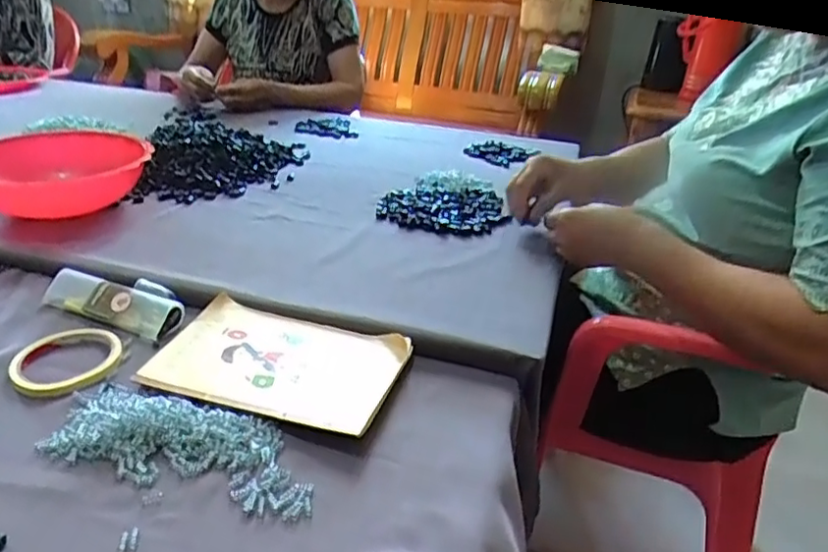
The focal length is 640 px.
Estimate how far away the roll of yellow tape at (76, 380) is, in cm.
57.4
